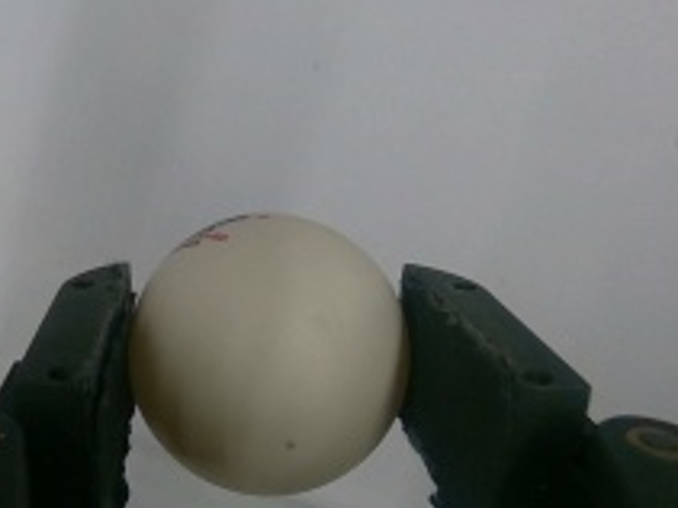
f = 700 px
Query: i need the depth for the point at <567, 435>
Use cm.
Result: approx. 7.3 cm
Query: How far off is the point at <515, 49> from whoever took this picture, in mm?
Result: approx. 268 mm
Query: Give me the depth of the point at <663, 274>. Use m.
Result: approx. 0.263 m
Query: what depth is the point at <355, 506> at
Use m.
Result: approx. 0.266 m
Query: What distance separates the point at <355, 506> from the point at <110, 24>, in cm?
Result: approx. 21.5 cm
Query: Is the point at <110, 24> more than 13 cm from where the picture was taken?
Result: yes
